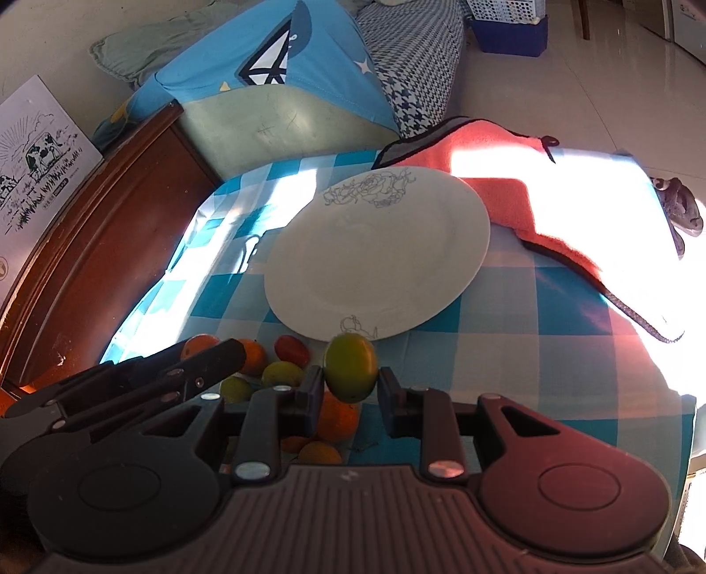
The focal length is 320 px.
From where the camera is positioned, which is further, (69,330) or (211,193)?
(211,193)

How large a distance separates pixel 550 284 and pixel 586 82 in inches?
53.39

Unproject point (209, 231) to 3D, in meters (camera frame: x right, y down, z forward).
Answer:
(-0.204, -0.095, 0.445)

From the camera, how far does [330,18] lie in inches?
10.59

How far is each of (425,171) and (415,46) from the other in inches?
20.20

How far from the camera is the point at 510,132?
0.267m

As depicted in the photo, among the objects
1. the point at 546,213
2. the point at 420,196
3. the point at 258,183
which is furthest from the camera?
the point at 258,183

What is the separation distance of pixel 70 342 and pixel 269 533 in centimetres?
42.5

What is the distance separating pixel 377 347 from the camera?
0.230m

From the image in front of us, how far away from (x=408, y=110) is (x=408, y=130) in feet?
0.112

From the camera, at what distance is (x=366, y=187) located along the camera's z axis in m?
0.330

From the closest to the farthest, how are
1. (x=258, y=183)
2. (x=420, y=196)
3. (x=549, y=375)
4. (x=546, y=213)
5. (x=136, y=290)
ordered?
1. (x=549, y=375)
2. (x=546, y=213)
3. (x=420, y=196)
4. (x=136, y=290)
5. (x=258, y=183)

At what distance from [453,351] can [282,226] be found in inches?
9.63

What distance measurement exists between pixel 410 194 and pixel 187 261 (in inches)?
12.36

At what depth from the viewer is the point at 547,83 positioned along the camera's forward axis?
0.923 m

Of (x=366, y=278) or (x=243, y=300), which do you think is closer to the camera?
(x=366, y=278)

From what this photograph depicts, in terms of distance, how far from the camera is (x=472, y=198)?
260 mm

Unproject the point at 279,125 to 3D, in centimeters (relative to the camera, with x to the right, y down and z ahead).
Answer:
(-9.6, -23.6, 40.4)

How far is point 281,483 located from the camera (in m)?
0.053

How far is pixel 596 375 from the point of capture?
6.27 inches

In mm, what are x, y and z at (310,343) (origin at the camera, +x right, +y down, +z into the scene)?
(-30, 37, 253)

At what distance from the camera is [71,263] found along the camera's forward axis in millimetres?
297

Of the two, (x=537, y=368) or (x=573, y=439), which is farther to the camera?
(x=537, y=368)
